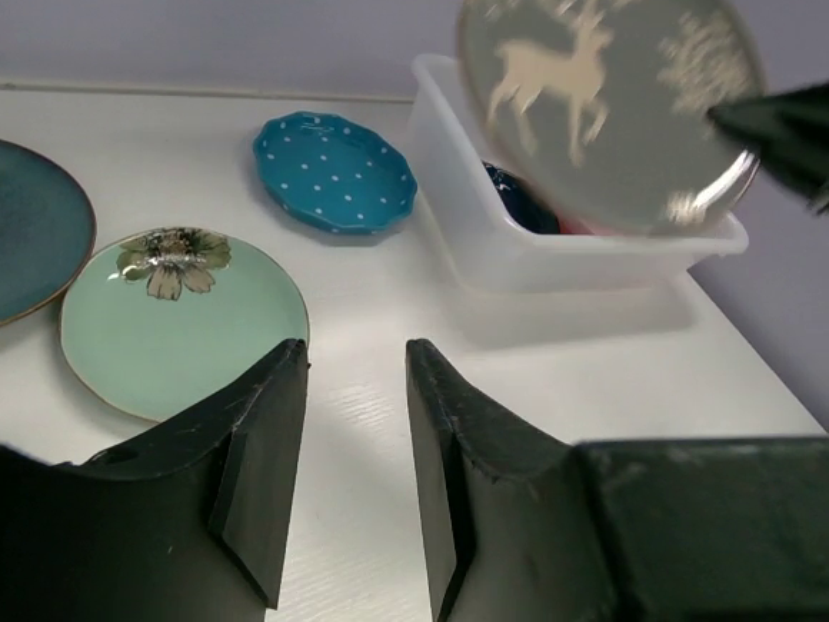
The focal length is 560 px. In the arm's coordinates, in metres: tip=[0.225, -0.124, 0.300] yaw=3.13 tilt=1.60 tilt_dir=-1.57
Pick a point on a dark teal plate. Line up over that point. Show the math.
Dark teal plate: pixel (5, 222)
Going straight down, the gripper lands at: (212, 594)
Offset right in the picture ≈ -0.221 m
Offset up in the picture ≈ 0.258 m
Picture right, in the arm's axes = (cos(yaw), sin(yaw)) = (cos(3.13), sin(3.13)) = (-1.000, 0.012)
Picture up, in the arm's axes = (-sin(yaw), cos(yaw)) = (-0.012, -1.000)
Move = offset right × picture right + offset up × picture up = -0.221 × (-1.000, 0.012) + 0.258 × (-0.012, -1.000) = (0.218, -0.261) m
Goal = tip + move = (0.225, -0.124) + (0.218, -0.261) = (0.443, -0.385) m
Length of the move = √(0.218² + (-0.261)²) = 0.340 m
Lined up already (within 0.02 m)? 0.340 ≥ 0.02, so no
